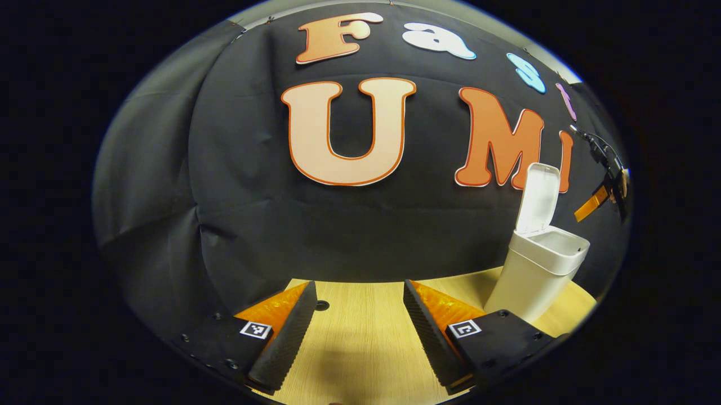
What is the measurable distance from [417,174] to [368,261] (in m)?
0.35

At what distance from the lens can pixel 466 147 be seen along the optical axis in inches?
16.19

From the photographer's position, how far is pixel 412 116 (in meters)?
0.39

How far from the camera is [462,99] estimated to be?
1.144 feet

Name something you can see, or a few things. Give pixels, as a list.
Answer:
- wooden desk [360,349]
- bin [535,275]

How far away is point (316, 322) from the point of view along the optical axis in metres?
0.44

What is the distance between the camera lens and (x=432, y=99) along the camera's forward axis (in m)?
0.36

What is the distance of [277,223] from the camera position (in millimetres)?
511

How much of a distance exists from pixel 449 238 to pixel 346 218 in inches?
13.29

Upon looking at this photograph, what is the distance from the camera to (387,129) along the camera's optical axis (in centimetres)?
40.2

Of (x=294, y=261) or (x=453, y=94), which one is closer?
(x=453, y=94)

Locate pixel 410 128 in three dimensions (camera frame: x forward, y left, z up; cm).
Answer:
(40.2, -12.8, 22.2)

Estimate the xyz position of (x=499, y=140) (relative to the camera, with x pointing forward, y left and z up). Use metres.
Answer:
(0.379, -0.413, 0.221)

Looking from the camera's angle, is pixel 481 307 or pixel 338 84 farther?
pixel 481 307

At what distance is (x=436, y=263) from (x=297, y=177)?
55.6 cm

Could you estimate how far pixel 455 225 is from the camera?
19.99 inches

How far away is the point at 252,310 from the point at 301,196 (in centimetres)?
42.6
